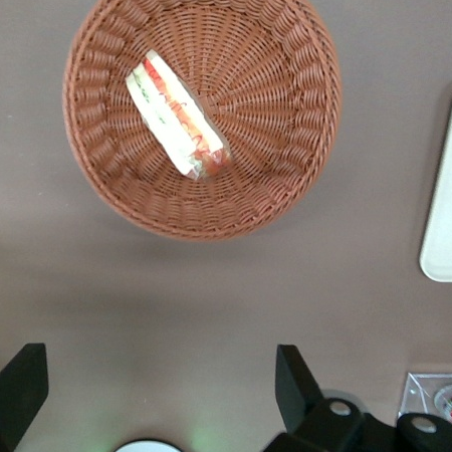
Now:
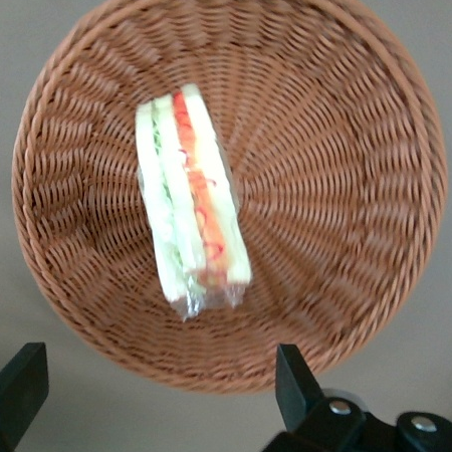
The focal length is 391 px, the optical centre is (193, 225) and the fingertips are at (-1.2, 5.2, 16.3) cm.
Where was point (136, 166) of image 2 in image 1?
[140, 116]
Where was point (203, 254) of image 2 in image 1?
[193, 144]
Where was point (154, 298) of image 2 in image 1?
[188, 195]
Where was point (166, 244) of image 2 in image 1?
[172, 148]
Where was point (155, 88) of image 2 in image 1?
[130, 63]
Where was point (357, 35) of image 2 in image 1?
out of view
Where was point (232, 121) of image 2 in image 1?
[184, 60]
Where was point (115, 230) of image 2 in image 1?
[146, 162]
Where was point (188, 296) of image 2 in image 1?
[193, 168]
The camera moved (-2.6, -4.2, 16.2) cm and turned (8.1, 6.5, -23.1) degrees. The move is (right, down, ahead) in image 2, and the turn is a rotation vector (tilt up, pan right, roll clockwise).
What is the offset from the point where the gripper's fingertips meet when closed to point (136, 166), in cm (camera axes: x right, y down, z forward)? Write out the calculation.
Match in image 1: (140, 116)
Lens distortion: small
With the camera's turn undone = (140, 116) rotated by (-8.1, -6.5, 23.1) degrees = (133, 151)
Parallax in y = 151 - 166 = -15 px
Pixels from centre = 151 - 225 = -74 px
Depth = (focal length * move down - pixels from centre * move ahead) / parallax = (391 * (-4.2) - (-74) * 16.2) / (-15) = (-1642.2 - (-1198.8)) / (-15) = -443.4 / (-15) = 29.6 cm
Right of the camera = (x - centre x) * depth / focal length = (136 - 193) * 29.6 / 391 = -4.3 cm
Down from the camera = (y - centre y) * depth / focal length = (166 - 225) * 29.6 / 391 = -4.5 cm
Offset = (right, down, depth) - fingertips = (-4.3, -4.5, 29.6) - (-1.2, 5.2, 16.3) = (-3.1, -9.7, 13.3) cm
If I closed now, would that point be between the fingertips? no
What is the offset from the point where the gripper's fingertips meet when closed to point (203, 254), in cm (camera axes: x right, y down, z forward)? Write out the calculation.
Match in image 1: (193, 144)
Lens distortion: small
With the camera's turn undone = (193, 144) rotated by (-8.1, -6.5, 23.1) degrees = (170, 196)
Parallax in y = 196 - 254 = -58 px
Pixels from centre = 196 - 225 = -29 px
Depth = (focal length * move down - pixels from centre * move ahead) / parallax = (391 * (-4.2) - (-29) * 16.2) / (-58) = (-1642.2 - (-469.8)) / (-58) = -1172.4 / (-58) = 20.2 cm
Right of the camera = (x - centre x) * depth / focal length = (203 - 193) * 20.2 / 391 = 0.5 cm
Down from the camera = (y - centre y) * depth / focal length = (254 - 225) * 20.2 / 391 = 1.5 cm
Offset = (right, down, depth) - fingertips = (0.5, 1.5, 20.2) - (-1.2, 5.2, 16.3) = (1.7, -3.7, 3.9) cm
If I closed now, would that point be between the fingertips? no
